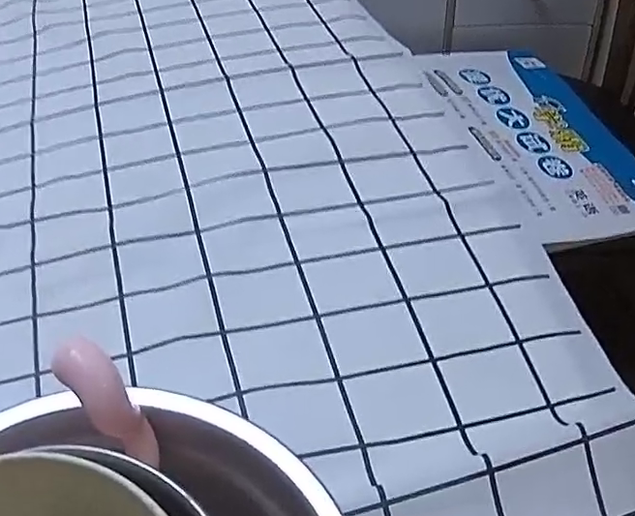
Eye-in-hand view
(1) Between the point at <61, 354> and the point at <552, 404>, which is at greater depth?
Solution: the point at <552, 404>
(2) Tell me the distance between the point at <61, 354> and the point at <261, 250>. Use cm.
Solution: 17.9 cm
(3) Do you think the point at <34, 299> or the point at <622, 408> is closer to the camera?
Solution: the point at <622, 408>
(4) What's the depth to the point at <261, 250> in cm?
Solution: 38.6 cm
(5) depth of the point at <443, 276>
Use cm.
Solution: 37.7 cm
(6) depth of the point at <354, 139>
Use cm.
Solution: 45.8 cm
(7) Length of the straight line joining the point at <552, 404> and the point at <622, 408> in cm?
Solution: 3.5 cm
